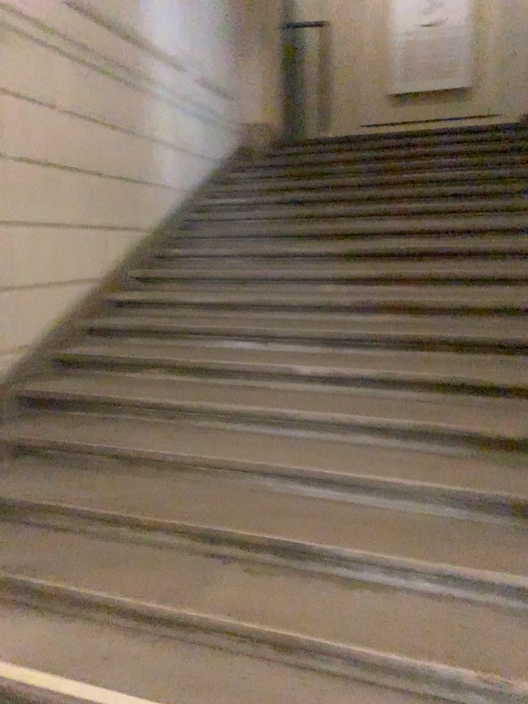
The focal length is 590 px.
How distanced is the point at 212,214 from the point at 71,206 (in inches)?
58.4

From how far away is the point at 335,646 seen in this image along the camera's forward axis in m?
1.75

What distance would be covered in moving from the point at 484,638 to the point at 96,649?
1.23 m

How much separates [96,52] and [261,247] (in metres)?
1.67

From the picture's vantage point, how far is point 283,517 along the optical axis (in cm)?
225

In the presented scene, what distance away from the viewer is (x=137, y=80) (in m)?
4.39

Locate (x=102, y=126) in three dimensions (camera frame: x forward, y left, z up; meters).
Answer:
(3.95, 1.09, 1.50)

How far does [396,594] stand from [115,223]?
10.3 feet

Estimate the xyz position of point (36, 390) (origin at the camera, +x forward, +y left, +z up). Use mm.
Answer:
(2980, 1160, -205)

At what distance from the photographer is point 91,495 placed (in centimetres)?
247

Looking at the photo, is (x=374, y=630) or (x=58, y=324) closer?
(x=374, y=630)

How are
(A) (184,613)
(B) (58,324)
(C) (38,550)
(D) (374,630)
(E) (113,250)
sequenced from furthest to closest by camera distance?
(E) (113,250) > (B) (58,324) > (C) (38,550) > (A) (184,613) > (D) (374,630)

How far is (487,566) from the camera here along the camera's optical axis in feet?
6.28

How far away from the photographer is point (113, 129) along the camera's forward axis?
408cm

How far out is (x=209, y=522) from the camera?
2262mm

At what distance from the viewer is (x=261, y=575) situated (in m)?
2.10

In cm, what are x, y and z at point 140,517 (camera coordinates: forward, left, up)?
(234, 50, -66)

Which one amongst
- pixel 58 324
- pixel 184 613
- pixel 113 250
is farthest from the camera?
pixel 113 250

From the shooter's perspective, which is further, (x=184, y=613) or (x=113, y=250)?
(x=113, y=250)

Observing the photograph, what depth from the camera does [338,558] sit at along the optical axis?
6.79 ft

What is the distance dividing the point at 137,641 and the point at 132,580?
205 millimetres

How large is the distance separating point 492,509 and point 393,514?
37 centimetres
